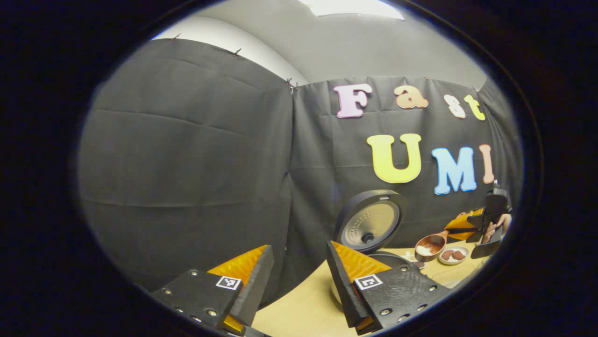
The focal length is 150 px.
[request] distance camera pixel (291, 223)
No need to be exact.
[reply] About 98cm
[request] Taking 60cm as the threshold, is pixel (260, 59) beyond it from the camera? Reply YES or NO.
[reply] YES
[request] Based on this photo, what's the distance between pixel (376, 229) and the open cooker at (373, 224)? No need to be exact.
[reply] About 3cm
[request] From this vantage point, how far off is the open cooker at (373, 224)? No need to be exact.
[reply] About 39cm
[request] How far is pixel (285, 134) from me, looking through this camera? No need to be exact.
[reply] About 105cm
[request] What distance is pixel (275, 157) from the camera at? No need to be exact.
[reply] About 95cm
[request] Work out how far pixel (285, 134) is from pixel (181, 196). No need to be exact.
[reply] About 81cm
